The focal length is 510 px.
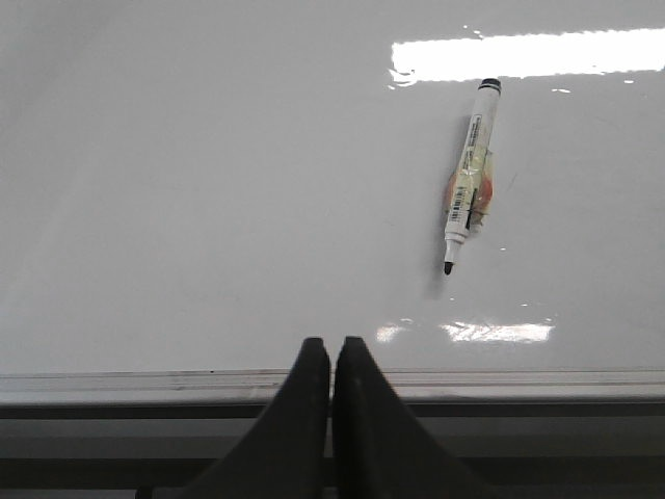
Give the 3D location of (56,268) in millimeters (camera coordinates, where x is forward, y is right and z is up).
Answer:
(345, -184, -27)

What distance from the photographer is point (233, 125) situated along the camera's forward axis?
0.373 meters

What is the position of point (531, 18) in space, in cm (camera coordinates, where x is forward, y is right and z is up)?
(39.4, 15.1, 16.1)

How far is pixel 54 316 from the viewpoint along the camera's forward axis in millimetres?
336

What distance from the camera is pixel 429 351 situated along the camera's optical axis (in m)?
0.324

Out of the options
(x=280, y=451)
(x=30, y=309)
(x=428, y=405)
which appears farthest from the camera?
(x=30, y=309)

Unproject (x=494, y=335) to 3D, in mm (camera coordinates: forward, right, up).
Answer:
(326, 102, -67)

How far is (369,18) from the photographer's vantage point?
1.304 feet

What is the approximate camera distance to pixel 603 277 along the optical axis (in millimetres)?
335

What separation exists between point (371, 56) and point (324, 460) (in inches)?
14.10

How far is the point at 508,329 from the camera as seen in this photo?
32.7 centimetres

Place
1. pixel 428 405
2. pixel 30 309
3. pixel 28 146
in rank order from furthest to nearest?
pixel 28 146, pixel 30 309, pixel 428 405

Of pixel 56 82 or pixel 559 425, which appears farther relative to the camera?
pixel 56 82

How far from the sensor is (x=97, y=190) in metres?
0.361

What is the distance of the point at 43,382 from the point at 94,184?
13.3 centimetres

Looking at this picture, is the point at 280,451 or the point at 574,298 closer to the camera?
the point at 280,451

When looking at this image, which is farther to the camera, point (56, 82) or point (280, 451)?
point (56, 82)

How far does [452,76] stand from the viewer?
38.1 centimetres

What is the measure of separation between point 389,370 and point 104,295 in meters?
0.191

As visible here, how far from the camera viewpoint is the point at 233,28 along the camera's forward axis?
0.398m

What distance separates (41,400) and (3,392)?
0.025 metres

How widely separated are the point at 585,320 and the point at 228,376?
22.8 cm

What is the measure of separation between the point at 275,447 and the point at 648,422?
340mm
